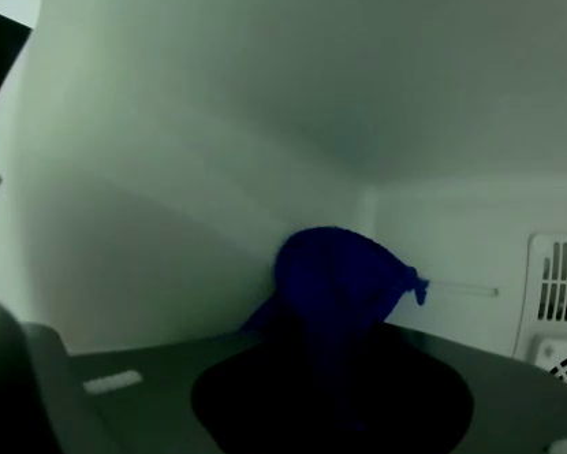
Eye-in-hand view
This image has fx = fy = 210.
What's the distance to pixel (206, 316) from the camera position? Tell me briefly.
Roughly 0.085 meters from the viewpoint.
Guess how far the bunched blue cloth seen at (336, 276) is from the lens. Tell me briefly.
I'd say 0.100 meters.
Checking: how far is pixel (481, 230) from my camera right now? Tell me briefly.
Looks like 0.088 meters.
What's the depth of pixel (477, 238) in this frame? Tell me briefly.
Roughly 0.089 meters.
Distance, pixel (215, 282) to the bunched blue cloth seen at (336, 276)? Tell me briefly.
That's roughly 0.057 meters.
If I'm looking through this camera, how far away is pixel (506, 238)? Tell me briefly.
About 0.076 meters.
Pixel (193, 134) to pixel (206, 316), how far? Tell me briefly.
Best guess: 0.072 meters.
